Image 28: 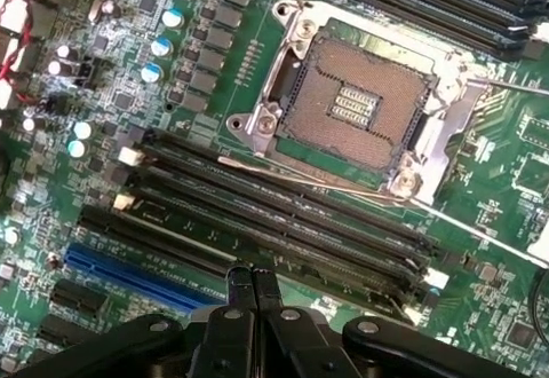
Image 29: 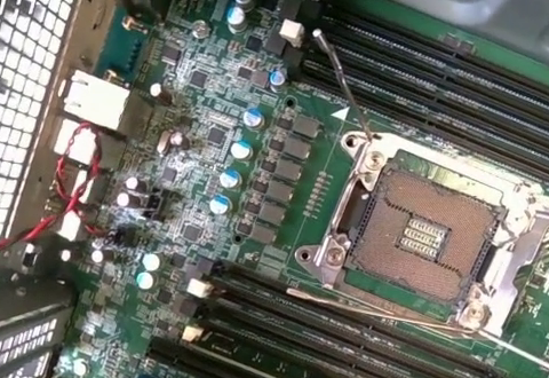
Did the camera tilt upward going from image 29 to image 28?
no

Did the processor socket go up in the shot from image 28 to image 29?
no

